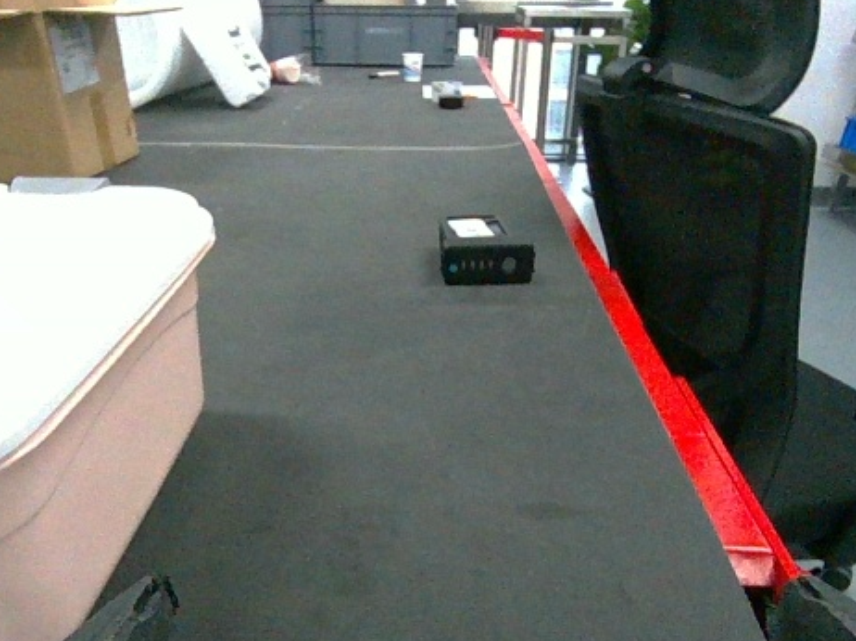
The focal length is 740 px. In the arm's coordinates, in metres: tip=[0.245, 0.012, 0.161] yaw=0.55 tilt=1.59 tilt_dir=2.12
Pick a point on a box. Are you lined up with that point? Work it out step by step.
Box: pixel (0, 528)
Going straight down, the gripper lands: below the image
Offset right in the image ≈ -0.165 m
Offset up in the image ≈ 0.152 m
Image right, in the arm's axes = (cos(yaw), sin(yaw)) = (cos(0.55), sin(0.55)) = (0.853, 0.523)
Image up, in the arm's axes = (-sin(yaw), cos(yaw)) = (-0.523, 0.853)
Move = offset right * image right + offset up * image up = -0.165 * (0.853, 0.523) + 0.152 * (-0.523, 0.853) = (-0.220, 0.043) m
Goal = tip + move = (0.245, 0.012) + (-0.220, 0.043) = (0.025, 0.055) m
Length of the move = sqrt((-0.220)^2 + 0.043^2) = 0.224 m
Lined up (within 0.02 m)? 0.224 >= 0.02, so no
